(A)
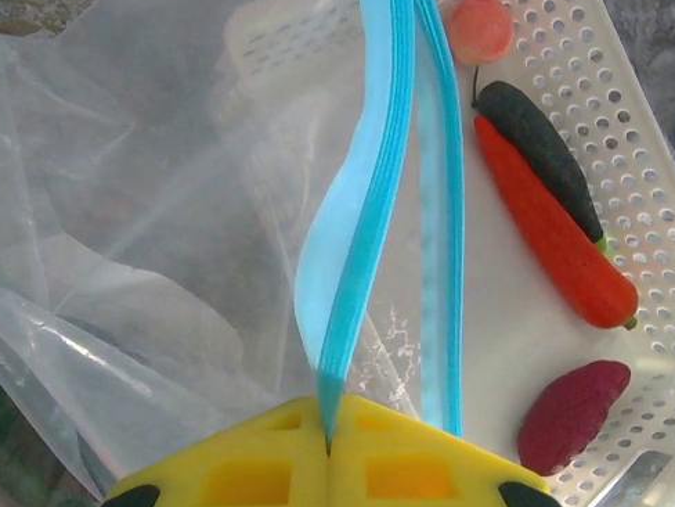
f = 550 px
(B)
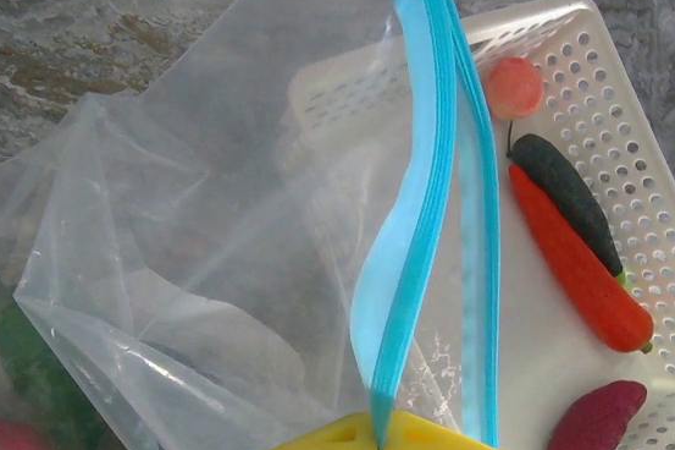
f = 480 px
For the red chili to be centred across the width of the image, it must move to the left.
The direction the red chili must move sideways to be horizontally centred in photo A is left.
